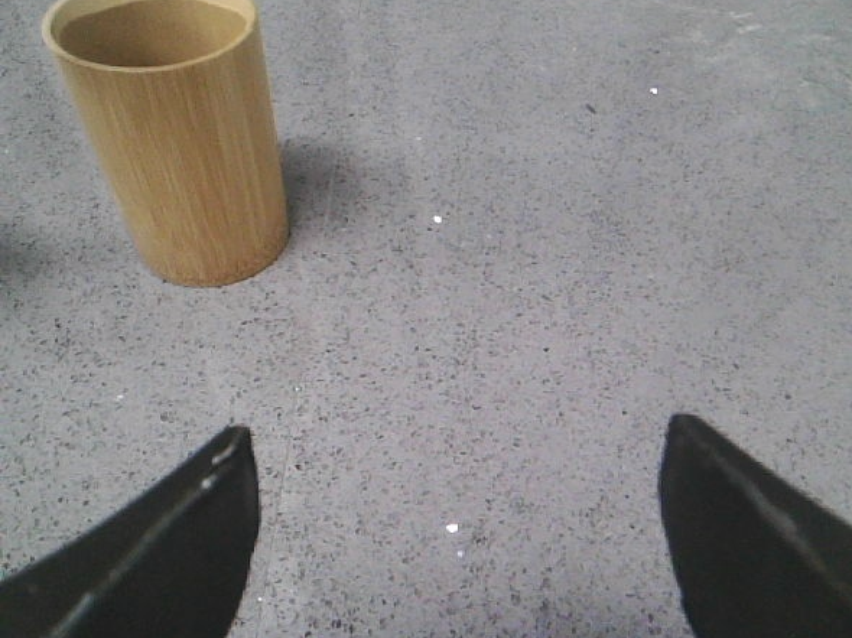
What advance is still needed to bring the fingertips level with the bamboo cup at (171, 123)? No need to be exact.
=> 19cm
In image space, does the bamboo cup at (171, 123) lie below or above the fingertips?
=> above
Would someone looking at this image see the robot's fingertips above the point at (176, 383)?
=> no
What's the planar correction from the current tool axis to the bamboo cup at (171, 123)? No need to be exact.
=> 12cm left and 3cm up
